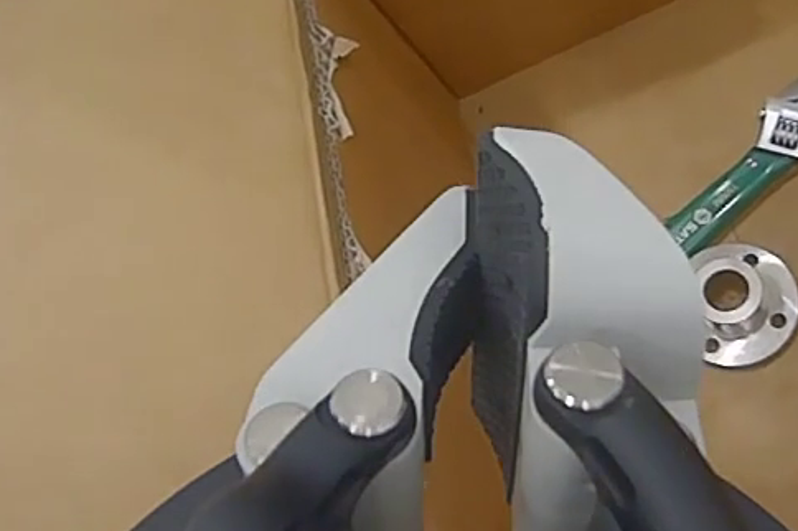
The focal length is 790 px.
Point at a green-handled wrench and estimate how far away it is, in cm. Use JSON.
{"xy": [762, 150], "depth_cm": 35.5}
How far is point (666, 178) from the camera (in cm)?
38.3
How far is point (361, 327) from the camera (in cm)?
10.1
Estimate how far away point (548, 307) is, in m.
0.10
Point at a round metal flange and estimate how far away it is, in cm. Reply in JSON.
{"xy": [741, 307], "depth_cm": 33.1}
